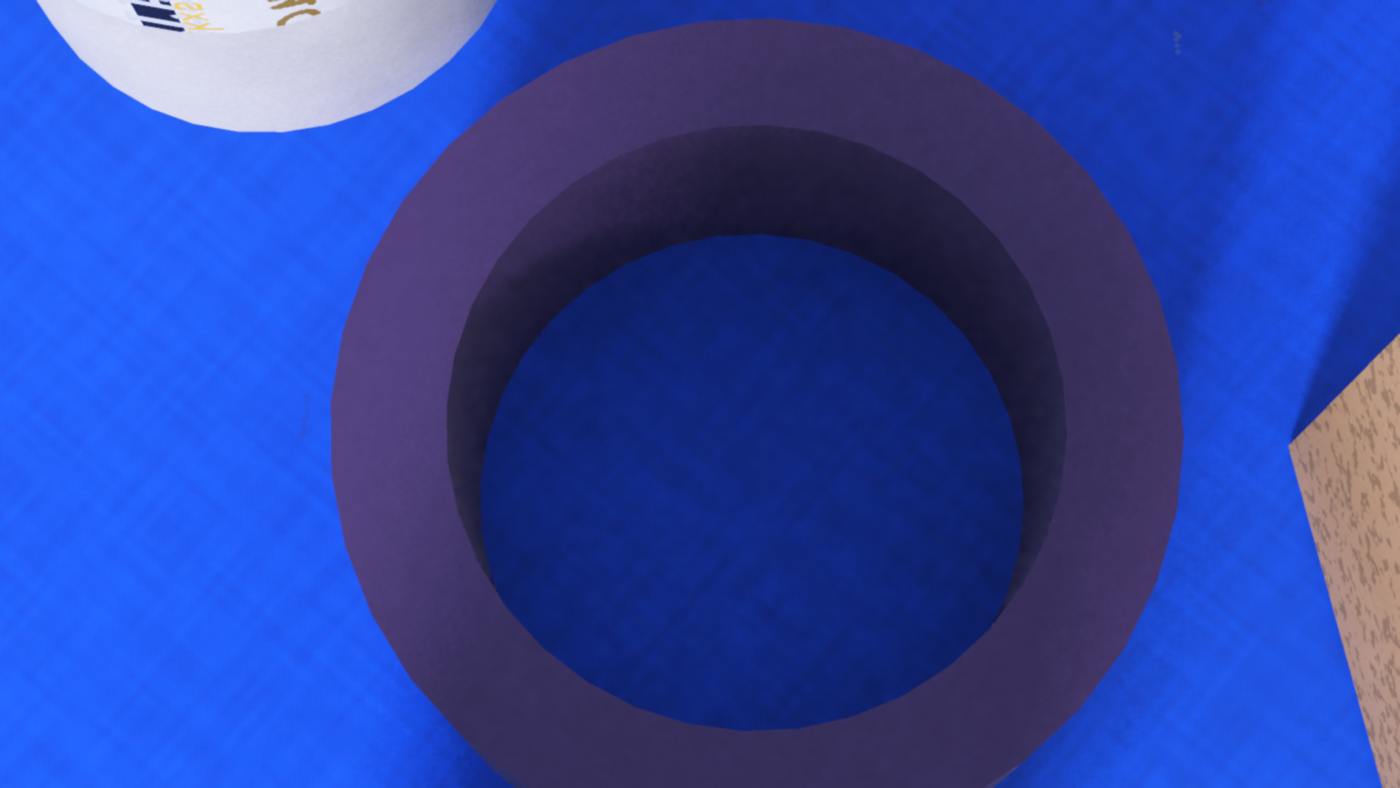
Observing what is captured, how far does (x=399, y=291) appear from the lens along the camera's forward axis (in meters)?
0.332

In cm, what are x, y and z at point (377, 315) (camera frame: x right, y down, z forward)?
(-4.0, -1.0, 33.1)

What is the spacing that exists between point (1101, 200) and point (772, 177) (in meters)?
0.047

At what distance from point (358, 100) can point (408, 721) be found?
3.49 inches

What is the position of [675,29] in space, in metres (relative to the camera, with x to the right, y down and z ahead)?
(-0.003, -0.046, 0.339)

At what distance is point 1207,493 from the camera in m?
0.374

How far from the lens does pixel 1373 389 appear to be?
1.076ft

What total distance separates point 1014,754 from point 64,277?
6.11 inches

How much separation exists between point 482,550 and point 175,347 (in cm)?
5.5

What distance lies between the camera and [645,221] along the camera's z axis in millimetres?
366

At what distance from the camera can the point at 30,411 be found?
378 millimetres

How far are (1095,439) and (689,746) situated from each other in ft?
0.203

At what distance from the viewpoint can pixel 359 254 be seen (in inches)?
15.07

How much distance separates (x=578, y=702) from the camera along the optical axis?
32.0 centimetres

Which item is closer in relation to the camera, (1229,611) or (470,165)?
(470,165)

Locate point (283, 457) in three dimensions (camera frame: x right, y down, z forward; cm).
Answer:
(-5.9, 0.9, 37.6)

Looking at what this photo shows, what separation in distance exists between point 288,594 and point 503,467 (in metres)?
0.035

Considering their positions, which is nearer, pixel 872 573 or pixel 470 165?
pixel 470 165

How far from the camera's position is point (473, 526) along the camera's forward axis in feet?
1.160

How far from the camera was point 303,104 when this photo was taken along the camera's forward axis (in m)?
0.378

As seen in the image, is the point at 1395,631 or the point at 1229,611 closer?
the point at 1395,631
